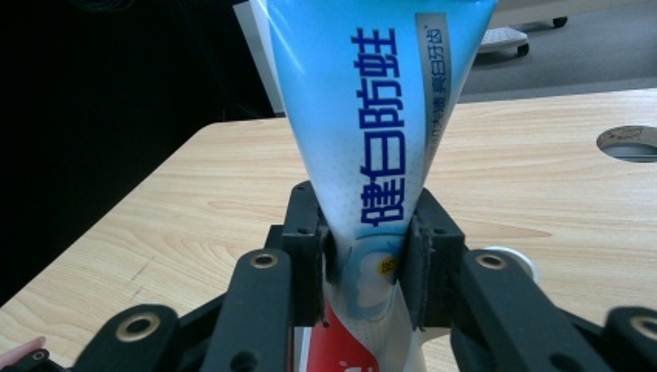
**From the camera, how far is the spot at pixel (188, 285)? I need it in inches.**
11 in.

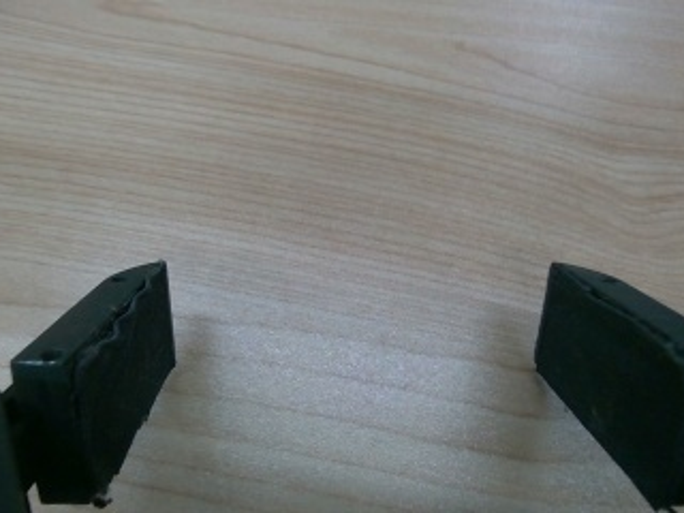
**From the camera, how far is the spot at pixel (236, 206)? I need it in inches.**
5 in.

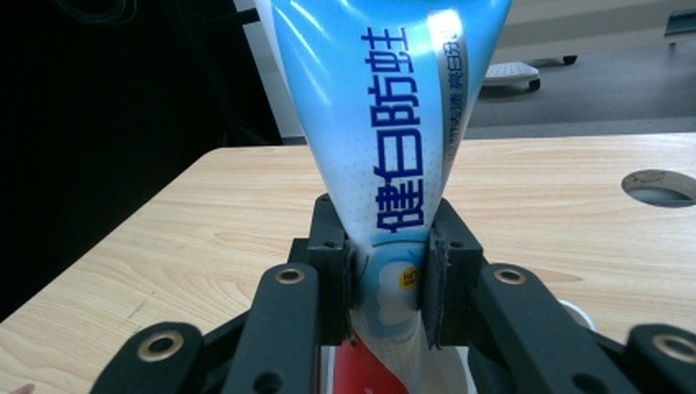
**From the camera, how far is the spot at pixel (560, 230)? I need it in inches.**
11 in.

